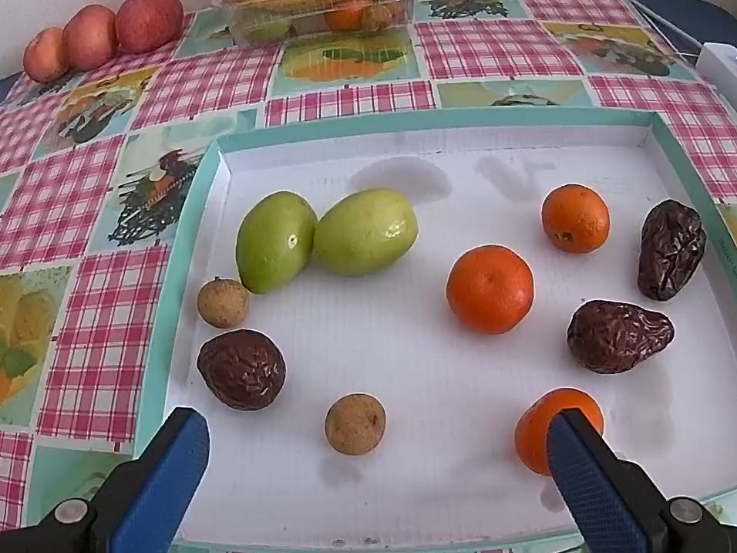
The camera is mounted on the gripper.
The orange located at (489, 289) is how far from the camera in metres? Answer: 0.194
open gripper how much for the orange located at (489, 289) in metres? Answer: 0.038
